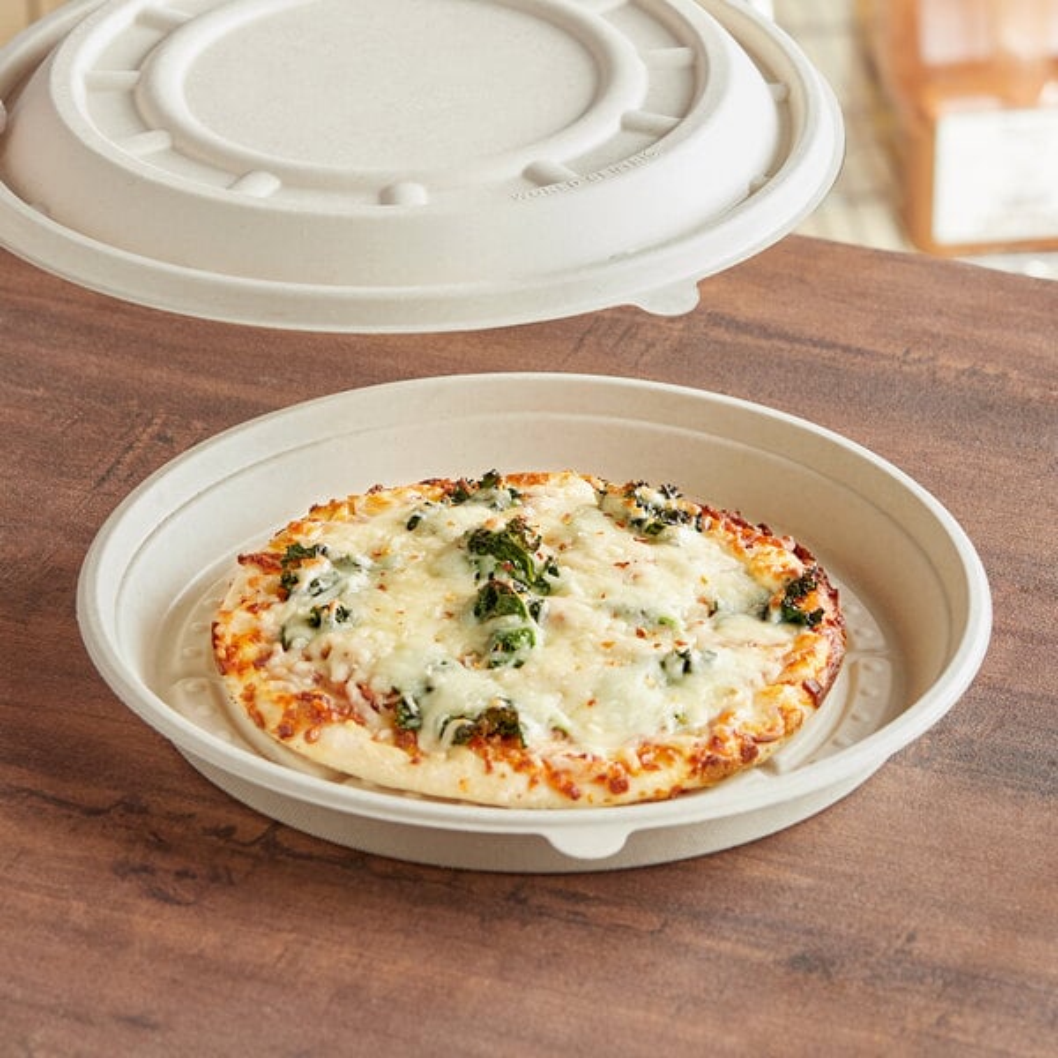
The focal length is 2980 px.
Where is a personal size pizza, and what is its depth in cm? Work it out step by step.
Position in the image: (531, 640)
Edge pixels: (214, 635), (843, 646)
Apparent size = sqrt((843 - 214)**2 + (646 - 635)**2) = 629 px
Real size ~ 17.4 cm
Distance = focal length * real size / apparent size = 2980 * 17.4 / 629 = 82.4 cm
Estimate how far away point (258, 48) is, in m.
0.70
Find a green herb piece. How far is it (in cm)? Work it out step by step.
Position in the image: (514, 554)
Edge pixels: (471, 531), (552, 577)
Apparent size = sqrt((552 - 471)**2 + (577 - 531)**2) = 93 px
Real size ~ 2.6 cm
Distance = focal length * real size / apparent size = 2980 * 2.6 / 93 = 83.3 cm
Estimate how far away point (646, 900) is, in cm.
76.0
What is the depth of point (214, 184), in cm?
65.8
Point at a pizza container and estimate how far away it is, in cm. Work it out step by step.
Position in the image: (536, 431)
Edge pixels: (78, 593), (988, 607)
Apparent size = sqrt((988 - 78)**2 + (607 - 593)**2) = 910 px
Real size ~ 26.6 cm
Distance = focal length * real size / apparent size = 2980 * 26.6 / 910 = 87.1 cm
